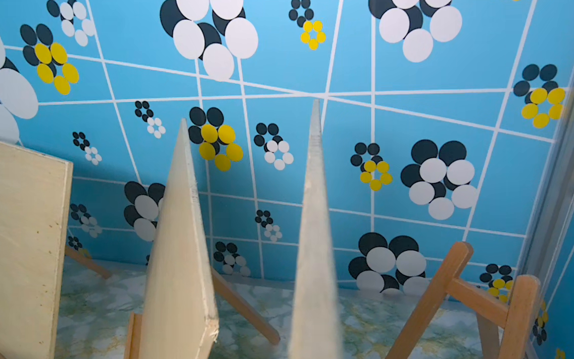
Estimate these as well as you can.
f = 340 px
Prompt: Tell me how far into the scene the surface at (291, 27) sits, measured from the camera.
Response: Around 51.3 cm.

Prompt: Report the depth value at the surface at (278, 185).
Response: Around 62.4 cm.

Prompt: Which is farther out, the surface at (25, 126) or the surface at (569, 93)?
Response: The surface at (25, 126).

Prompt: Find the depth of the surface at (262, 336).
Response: Around 57.3 cm.

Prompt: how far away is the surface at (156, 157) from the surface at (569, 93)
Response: Around 66.9 cm.

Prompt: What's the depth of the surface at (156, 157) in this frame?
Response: Around 66.1 cm.

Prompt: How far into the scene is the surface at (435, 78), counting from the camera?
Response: Around 49.3 cm.

